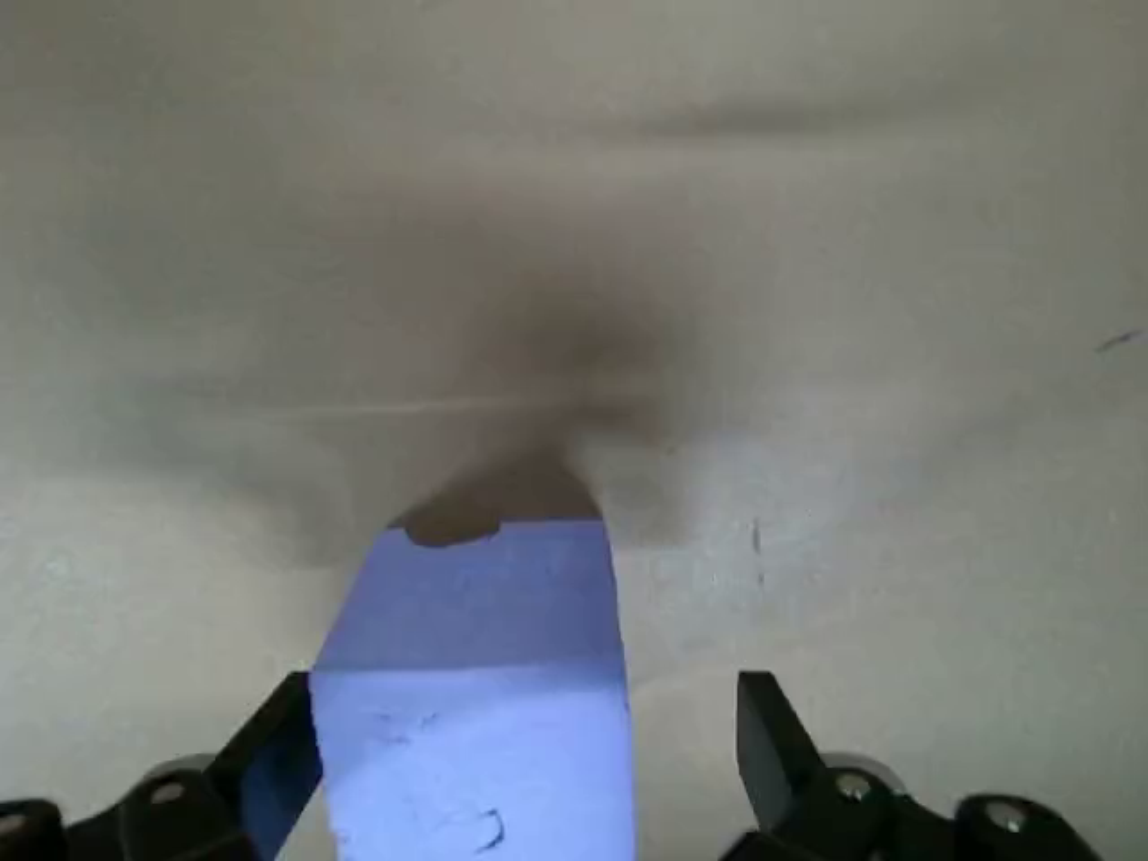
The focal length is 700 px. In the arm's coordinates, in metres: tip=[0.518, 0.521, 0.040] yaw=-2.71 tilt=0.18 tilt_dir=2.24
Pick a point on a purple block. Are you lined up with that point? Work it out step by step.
Purple block: at (476, 700)
Where the gripper would land: (538, 676)
Offset right in the image ≈ -0.010 m
Offset up in the image ≈ 0.018 m (measured parallel to the ground, though from here the point appears below the landing spot)
Image right, in the arm's axes = (cos(yaw), sin(yaw)) = (cos(-2.71), sin(-2.71)) = (-0.908, -0.418)
Image up, in the arm's axes = (-sin(yaw), cos(yaw)) = (0.418, -0.908)
Move = offset right × image right + offset up × image up = -0.010 × (-0.908, -0.418) + 0.018 × (0.418, -0.908) = (0.017, -0.012) m
New position = tip + move = (0.518, 0.521) + (0.017, -0.012) = (0.535, 0.509) m
Length of the move = √(0.017² + (-0.012)²) = 0.021 m
Lined up (within 0.02 m)? 0.021 ≥ 0.02, so no
